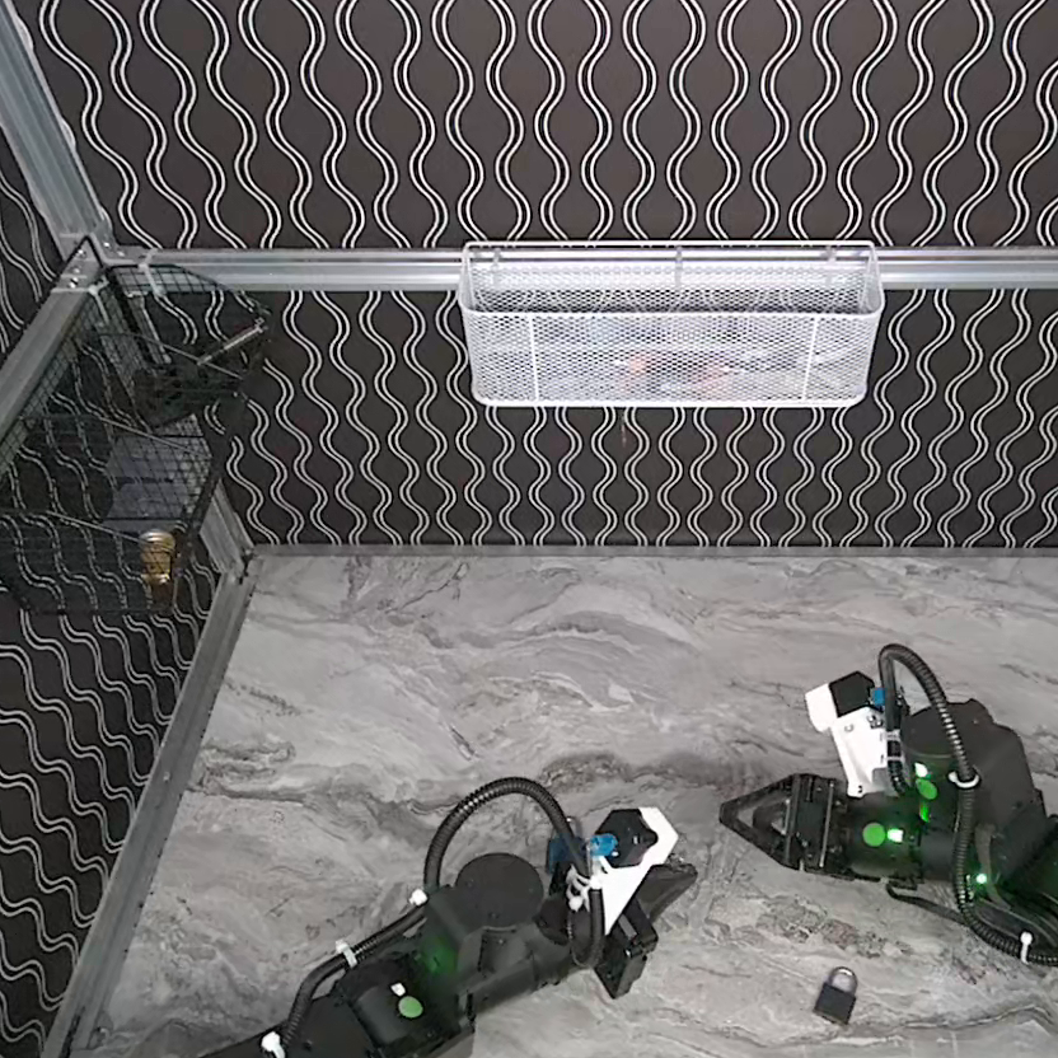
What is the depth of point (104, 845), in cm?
98.5
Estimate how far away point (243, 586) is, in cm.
122.5
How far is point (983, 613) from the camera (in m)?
1.167
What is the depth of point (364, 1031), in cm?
57.8
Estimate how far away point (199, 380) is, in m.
0.916
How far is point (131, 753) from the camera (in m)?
1.029
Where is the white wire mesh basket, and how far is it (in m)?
(563, 321), 1.028 m
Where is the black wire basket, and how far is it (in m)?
(122, 412), 1.012 m
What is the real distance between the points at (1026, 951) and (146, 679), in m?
0.937
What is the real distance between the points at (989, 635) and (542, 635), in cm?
54.2
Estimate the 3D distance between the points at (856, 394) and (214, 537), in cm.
81.4
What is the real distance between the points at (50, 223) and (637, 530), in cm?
70.0
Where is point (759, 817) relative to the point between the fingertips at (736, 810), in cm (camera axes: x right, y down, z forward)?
1.9, 0.7, 1.4
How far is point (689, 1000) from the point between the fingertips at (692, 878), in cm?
18.3
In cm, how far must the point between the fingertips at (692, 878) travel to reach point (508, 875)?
19.5
